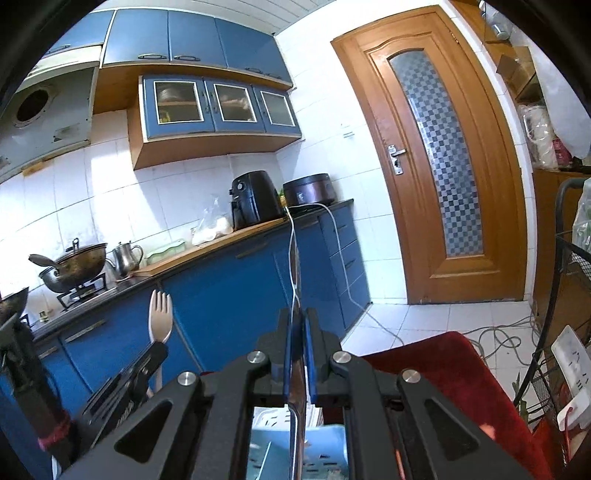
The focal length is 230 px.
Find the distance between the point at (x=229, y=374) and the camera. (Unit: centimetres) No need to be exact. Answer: I'd estimate 7 centimetres.
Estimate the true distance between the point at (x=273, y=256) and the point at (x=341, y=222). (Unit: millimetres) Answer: The distance is about 603 millimetres.
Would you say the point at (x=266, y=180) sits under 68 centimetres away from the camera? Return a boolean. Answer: false
